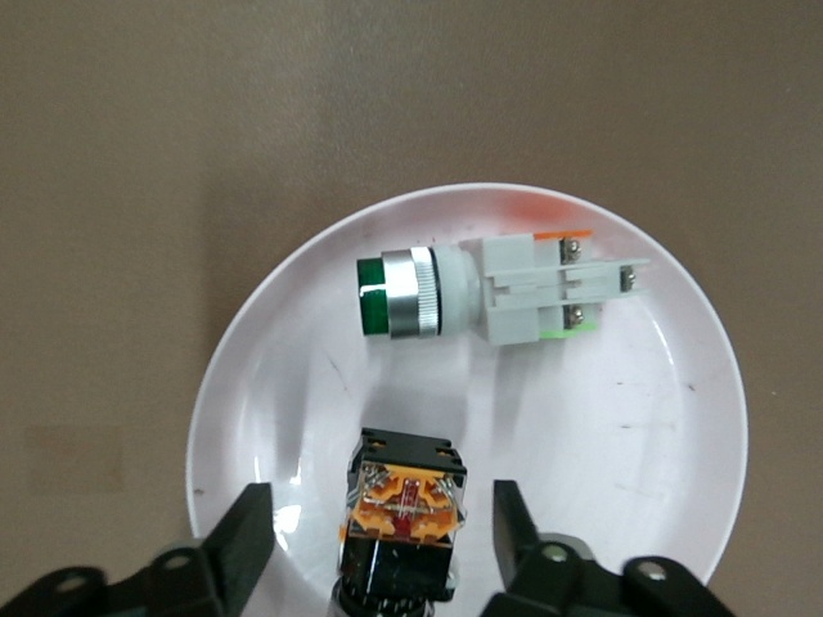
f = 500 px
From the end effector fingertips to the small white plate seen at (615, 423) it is 8.8 cm.
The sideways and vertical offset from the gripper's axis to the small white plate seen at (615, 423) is 8.4 cm right and 2.0 cm up.
